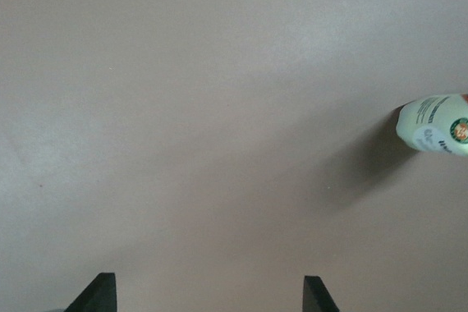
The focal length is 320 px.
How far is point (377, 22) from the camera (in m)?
0.426
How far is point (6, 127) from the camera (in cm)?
38.8
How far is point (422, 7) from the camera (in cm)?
43.0
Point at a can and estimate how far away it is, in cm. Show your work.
Location: (448, 126)
Edges: (442, 94), (442, 153)
Apparent span = 153 - 94 = 59 px
Actual span ≈ 7.1 cm
Depth = focal length · actual span / apparent span = 320 · 7.1 / 59 = 38.5 cm
